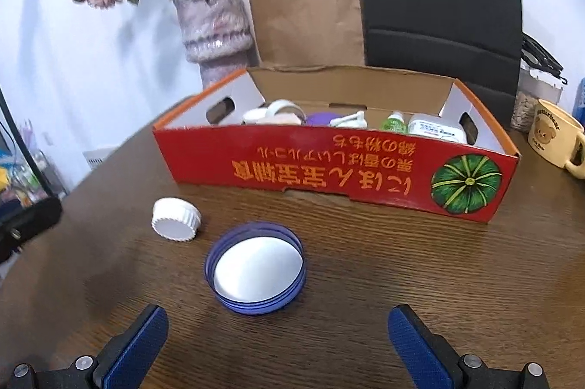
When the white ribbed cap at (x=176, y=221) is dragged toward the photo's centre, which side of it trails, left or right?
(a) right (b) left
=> b
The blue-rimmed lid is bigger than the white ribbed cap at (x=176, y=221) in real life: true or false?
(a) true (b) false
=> a
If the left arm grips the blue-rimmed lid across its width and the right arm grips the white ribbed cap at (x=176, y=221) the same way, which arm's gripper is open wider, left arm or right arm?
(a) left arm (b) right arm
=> a
